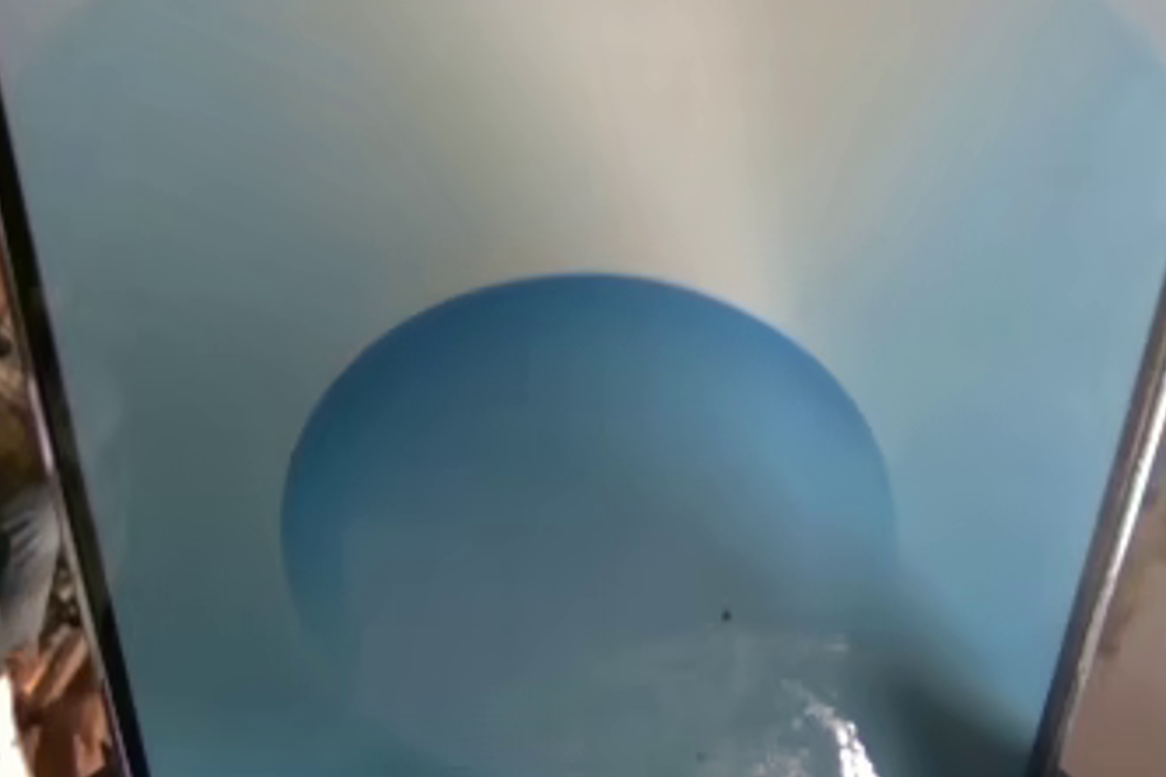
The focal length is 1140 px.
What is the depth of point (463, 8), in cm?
6.3
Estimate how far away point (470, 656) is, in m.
0.080
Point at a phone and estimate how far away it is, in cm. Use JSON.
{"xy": [611, 145], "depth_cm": 6.6}
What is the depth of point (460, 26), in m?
0.063
